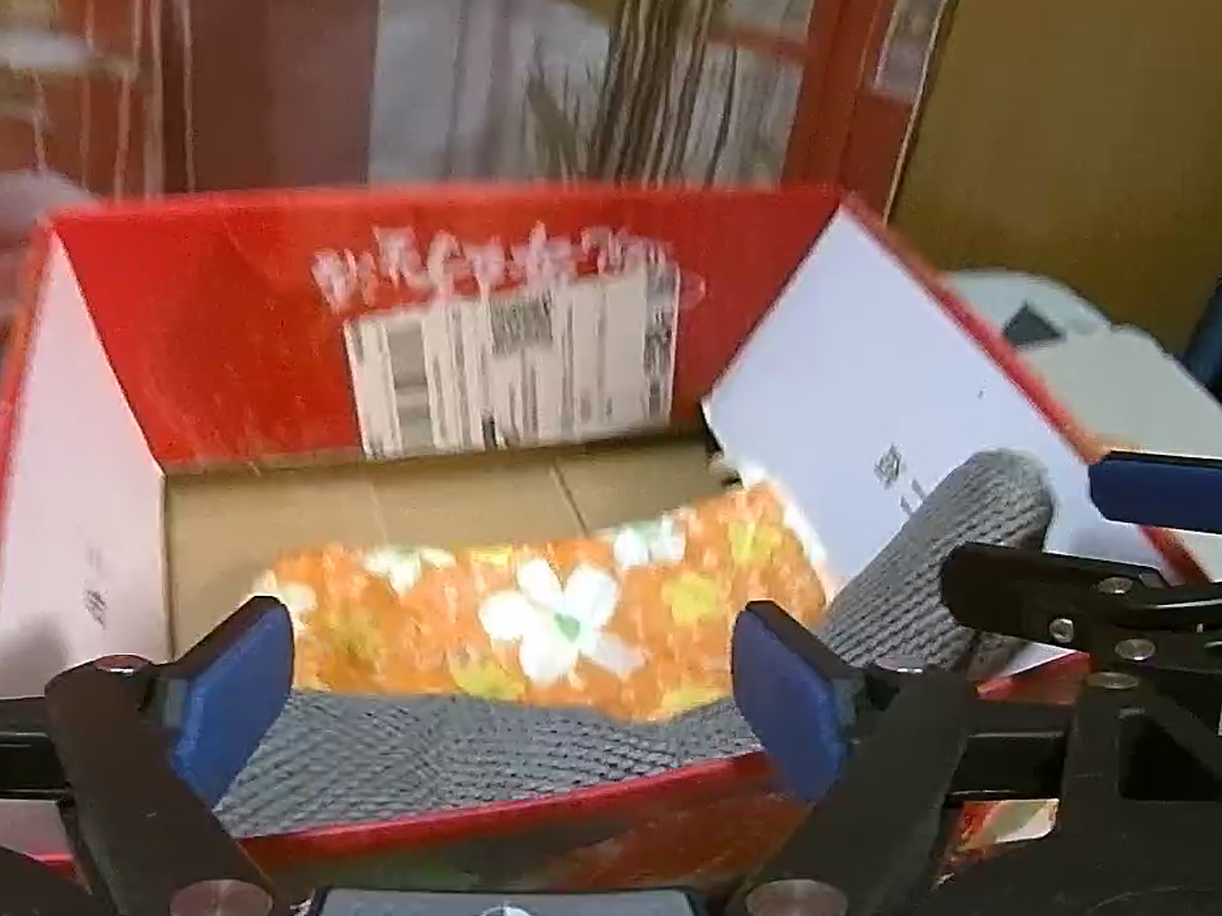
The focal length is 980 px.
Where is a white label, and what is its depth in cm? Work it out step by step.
Position in the image: (565, 361)
Opposite edges: (354, 395), (674, 341)
Apparent size = √((674 − 354)² + (395 − 341)²) = 325 px
Physical size ≈ 12.6 cm
Depth = focal length × physical size / apparent size = 980 × 12.6 / 325 = 38.0 cm
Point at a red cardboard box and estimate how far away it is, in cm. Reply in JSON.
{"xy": [224, 367], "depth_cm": 33.7}
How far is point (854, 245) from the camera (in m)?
0.36
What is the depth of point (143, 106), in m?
0.50
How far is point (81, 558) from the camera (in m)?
0.24
